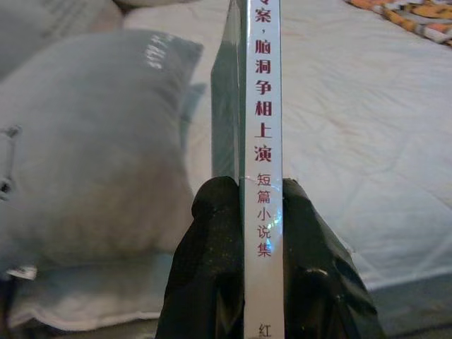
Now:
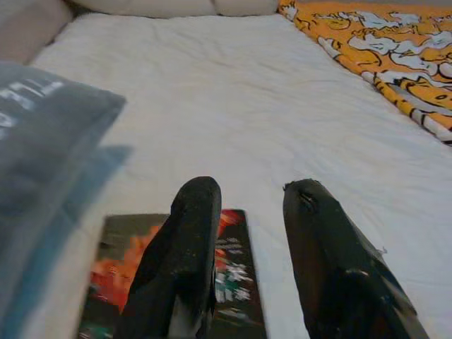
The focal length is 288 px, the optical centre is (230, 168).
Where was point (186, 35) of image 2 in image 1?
[219, 9]
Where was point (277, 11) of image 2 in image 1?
out of view
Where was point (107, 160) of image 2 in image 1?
[194, 92]
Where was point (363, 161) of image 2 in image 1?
[373, 65]
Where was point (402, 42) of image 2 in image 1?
out of view
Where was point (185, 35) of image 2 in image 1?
[217, 9]
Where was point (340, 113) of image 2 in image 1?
[354, 39]
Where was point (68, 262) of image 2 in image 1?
[194, 136]
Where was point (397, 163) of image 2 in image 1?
[399, 62]
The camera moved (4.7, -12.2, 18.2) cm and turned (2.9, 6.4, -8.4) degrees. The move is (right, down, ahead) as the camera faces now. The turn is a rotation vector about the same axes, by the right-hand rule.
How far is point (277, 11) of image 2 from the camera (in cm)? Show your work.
Match in image 1: out of view, so can't triangulate
Depth by eye ≈ 102.6 cm
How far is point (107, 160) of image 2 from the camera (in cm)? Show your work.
Match in image 1: (194, 92)
Lens distortion: small
Corrected for the turn = (194, 92) rotated by (-2.9, -6.4, 8.4) degrees = (172, 99)
Shift in x = 172 - 107 = 65 px
Pixels from centre = 172 - 230 = -58 px
Depth = (focal length × move right - pixels from centre × move ahead) / shift = (288 × 4.7 - (-58) × 18.2) / 65 = (1353.6 - (-1055.6)) / 65 = 2409.2 / 65 = 37.1 cm
